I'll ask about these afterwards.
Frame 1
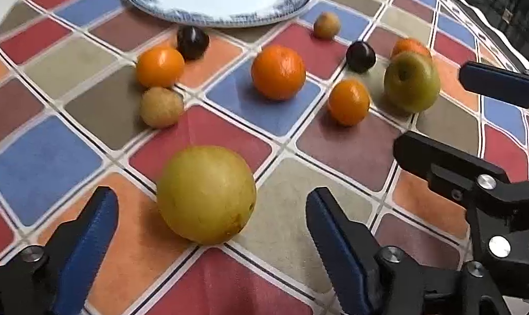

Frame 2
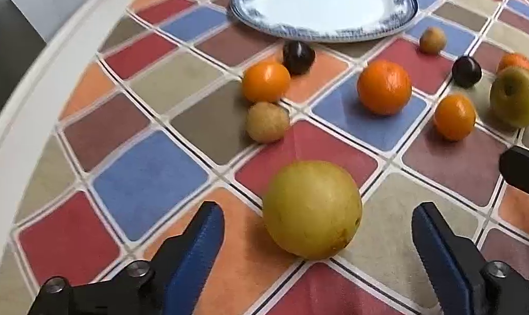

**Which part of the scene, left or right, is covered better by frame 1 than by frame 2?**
Right.

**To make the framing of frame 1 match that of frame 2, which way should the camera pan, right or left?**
Left.

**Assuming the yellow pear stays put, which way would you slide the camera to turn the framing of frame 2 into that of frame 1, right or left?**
Right.

